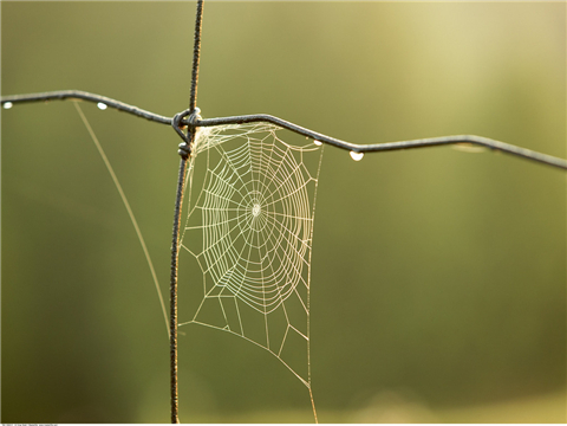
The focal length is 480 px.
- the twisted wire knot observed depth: 17 cm
